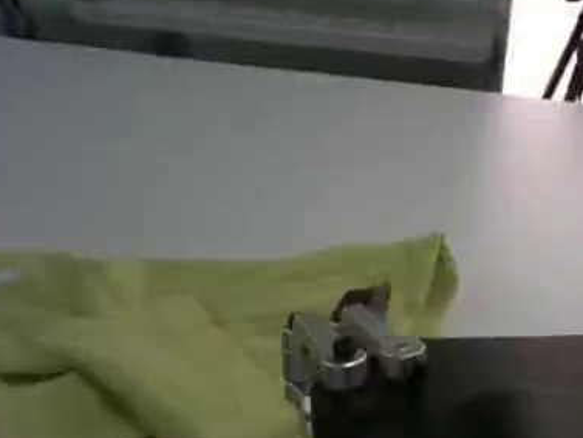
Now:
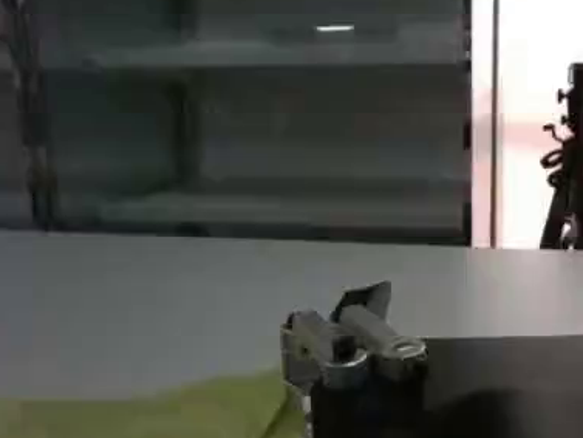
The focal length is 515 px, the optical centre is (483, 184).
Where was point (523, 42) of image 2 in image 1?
out of view
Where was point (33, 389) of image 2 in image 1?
[142, 238]
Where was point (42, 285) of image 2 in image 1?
[80, 111]
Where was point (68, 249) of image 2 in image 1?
[83, 66]
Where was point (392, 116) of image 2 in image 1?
out of view
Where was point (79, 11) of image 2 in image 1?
out of view
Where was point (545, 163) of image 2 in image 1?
out of view
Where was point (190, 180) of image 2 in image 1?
out of view
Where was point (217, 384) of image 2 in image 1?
[335, 244]
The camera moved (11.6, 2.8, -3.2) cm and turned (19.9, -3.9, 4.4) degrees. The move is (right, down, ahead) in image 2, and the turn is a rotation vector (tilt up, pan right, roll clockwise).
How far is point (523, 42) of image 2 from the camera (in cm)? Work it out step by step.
Match in image 1: out of view, so can't triangulate
Estimated depth ≈ 156.4 cm
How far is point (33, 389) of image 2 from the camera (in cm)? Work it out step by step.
Match in image 1: (142, 238)
Lens distortion: too large to triangulate
Estimated depth ≈ 35.9 cm
